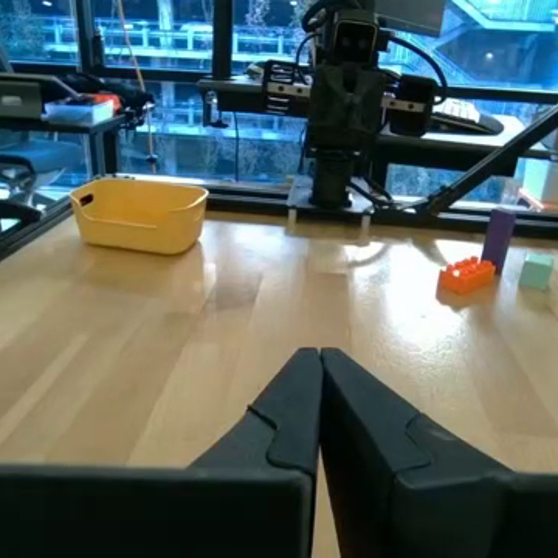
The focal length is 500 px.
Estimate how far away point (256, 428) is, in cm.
6.8
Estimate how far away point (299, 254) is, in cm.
63.3
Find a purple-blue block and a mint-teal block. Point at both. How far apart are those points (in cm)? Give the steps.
Purple-blue block: pixel (504, 219), depth ≈ 59.0 cm
Mint-teal block: pixel (538, 265), depth ≈ 57.2 cm
Gap across the image ≈ 6.4 cm
Depth gap = 59.0 − 57.2 = 1.8 cm
Distance = √(gap across the image² + depth gap²) = √(6.4² + 1.8²) = 6.6 cm
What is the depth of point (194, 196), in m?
0.65
